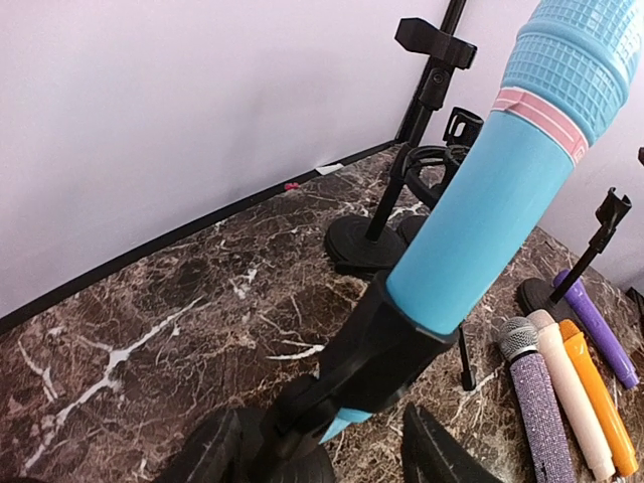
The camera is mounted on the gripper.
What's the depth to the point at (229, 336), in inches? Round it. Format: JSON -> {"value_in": 12}
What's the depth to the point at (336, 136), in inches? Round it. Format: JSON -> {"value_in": 23}
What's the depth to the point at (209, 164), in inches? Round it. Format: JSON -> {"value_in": 15}
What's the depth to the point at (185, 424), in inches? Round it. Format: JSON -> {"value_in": 9}
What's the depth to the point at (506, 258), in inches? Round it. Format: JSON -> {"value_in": 4}
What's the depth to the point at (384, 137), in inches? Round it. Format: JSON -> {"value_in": 31}
